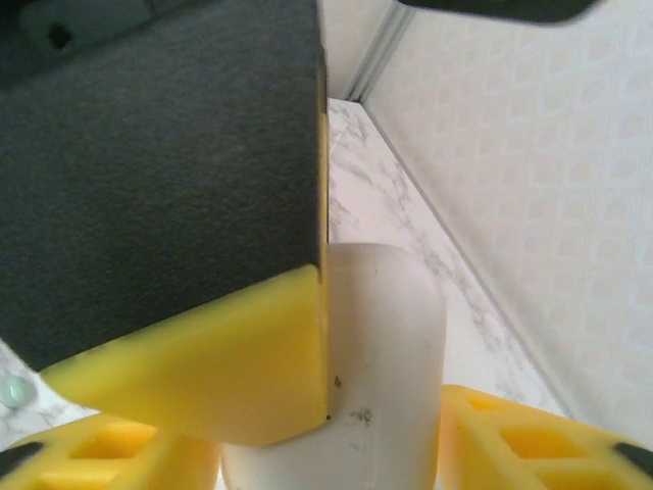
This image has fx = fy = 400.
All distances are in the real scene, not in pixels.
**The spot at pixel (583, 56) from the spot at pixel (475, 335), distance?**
About 37.1 centimetres.

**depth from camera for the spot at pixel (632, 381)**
About 47.2 centimetres.

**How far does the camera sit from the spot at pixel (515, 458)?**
About 6.0 centimetres.

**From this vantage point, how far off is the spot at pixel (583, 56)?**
About 49.1 centimetres.

